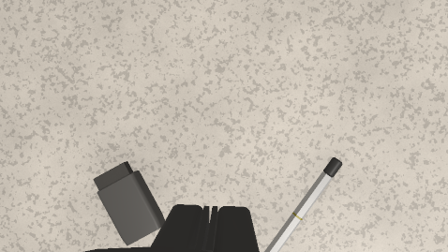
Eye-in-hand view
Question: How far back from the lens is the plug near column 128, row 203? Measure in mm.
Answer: about 213 millimetres

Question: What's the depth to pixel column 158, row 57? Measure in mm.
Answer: about 227 millimetres

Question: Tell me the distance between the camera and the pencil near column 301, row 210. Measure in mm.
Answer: about 214 millimetres

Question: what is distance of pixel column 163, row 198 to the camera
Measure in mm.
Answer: about 227 millimetres

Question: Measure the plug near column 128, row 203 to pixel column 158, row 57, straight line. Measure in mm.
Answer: about 96 millimetres

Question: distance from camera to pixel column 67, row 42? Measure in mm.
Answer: about 230 millimetres

